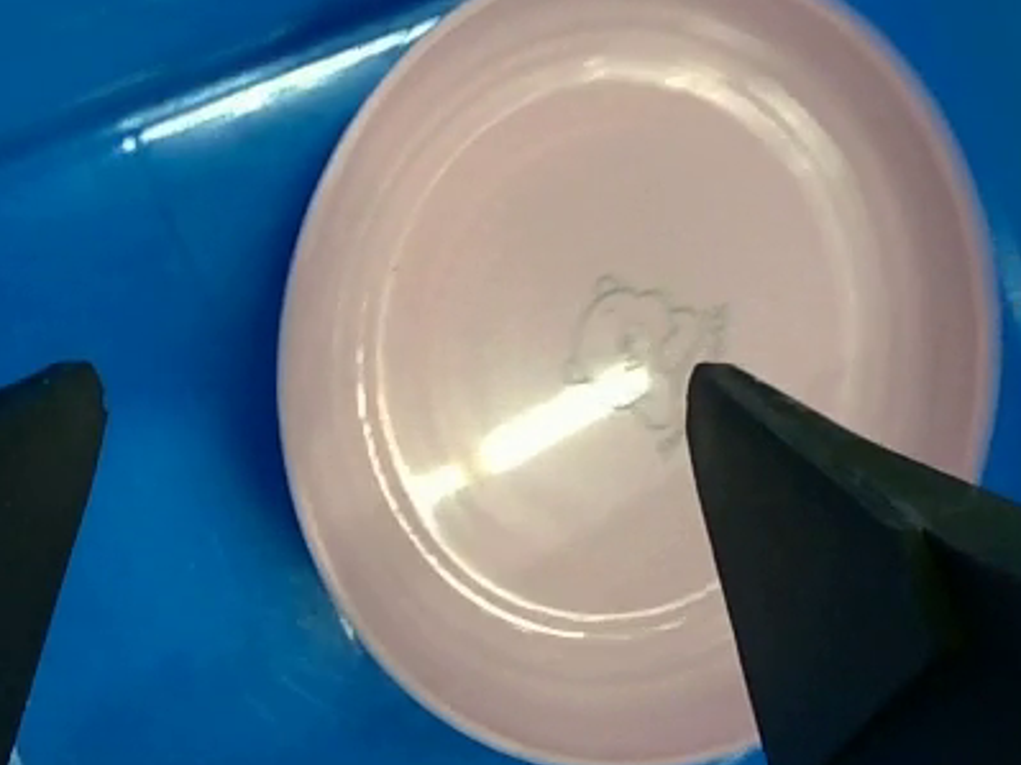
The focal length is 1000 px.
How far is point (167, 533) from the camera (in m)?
0.246
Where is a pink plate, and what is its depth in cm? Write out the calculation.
Pixel: (653, 159)
Edges: (370, 648), (879, 40)
Apparent size = √((879 - 370)² + (648 - 40)²) = 793 px
Physical size ≈ 20.0 cm
Distance = focal length · physical size / apparent size = 1000 · 20.0 / 793 = 25.2 cm
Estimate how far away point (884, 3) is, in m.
0.313
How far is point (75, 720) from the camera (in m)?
0.239
